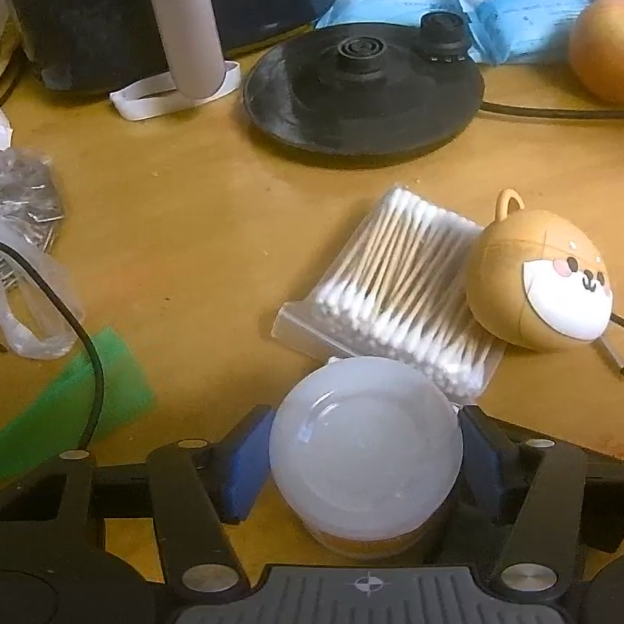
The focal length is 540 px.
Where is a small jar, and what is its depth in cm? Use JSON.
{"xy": [366, 456], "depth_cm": 13.7}
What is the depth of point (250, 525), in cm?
18.8
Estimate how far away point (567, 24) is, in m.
0.34
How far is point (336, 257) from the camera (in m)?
0.26
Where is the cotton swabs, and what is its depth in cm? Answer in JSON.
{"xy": [409, 283], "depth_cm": 22.0}
